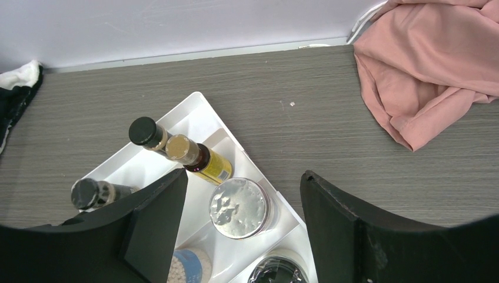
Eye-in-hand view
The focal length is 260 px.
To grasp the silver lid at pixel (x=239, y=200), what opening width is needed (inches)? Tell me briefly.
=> Measured across, the silver lid at pixel (x=239, y=200) comes to 2.2in.
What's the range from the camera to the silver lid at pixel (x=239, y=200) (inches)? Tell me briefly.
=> The range from the camera to the silver lid at pixel (x=239, y=200) is 9.5in.
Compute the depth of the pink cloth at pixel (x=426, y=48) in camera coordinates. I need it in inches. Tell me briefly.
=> The pink cloth at pixel (x=426, y=48) has a depth from the camera of 12.9in.
